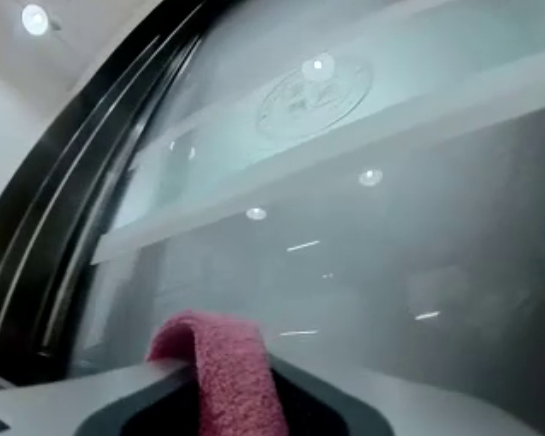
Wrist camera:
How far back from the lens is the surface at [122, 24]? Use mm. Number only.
3237
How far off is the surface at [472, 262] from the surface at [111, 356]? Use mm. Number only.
280
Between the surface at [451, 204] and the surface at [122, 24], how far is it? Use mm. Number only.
5138
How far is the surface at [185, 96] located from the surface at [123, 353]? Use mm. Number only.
456
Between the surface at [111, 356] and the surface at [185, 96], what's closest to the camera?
surface at [111, 356]
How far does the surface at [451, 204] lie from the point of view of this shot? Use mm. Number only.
119
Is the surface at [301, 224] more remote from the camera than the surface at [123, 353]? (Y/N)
N
